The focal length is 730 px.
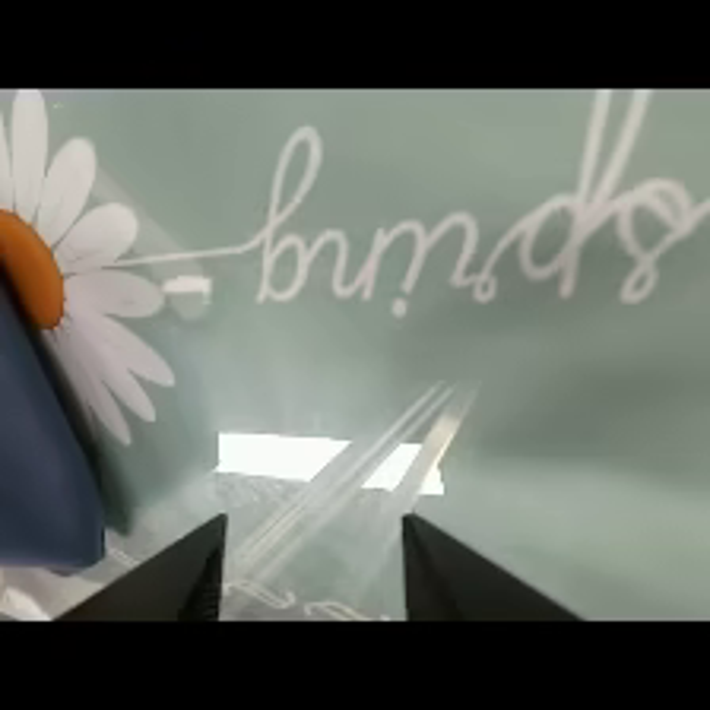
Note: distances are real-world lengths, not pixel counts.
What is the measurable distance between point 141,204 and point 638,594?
0.158 meters

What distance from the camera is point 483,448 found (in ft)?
0.568

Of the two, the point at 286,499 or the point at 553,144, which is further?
the point at 286,499

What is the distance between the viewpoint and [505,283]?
148 mm

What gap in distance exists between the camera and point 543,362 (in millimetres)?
153

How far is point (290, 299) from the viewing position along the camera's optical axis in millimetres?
184

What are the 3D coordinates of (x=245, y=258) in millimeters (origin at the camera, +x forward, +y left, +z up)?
(185, 16, 35)

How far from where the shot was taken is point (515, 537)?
18.1cm

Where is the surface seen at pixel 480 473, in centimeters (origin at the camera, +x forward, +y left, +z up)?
(17.8, -4.2, -1.9)

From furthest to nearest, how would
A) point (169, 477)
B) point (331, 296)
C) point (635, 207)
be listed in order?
point (169, 477) > point (331, 296) > point (635, 207)

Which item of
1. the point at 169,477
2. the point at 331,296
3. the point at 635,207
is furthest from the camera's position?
the point at 169,477

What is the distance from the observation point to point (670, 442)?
0.146m

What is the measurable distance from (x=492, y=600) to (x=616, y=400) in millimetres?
48

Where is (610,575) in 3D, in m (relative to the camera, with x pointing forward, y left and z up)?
(0.170, -0.071, -0.042)

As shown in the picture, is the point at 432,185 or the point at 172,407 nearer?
the point at 432,185

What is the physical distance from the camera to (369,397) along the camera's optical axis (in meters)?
0.186

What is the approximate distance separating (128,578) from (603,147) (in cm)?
12.1

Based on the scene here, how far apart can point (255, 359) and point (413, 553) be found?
6.7 centimetres

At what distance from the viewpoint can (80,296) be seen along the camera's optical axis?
0.231 meters

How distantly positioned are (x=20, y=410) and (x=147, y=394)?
0.043 metres

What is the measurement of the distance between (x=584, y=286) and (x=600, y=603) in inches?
3.23

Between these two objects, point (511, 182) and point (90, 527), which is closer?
point (511, 182)

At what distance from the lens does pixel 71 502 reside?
10.28 inches
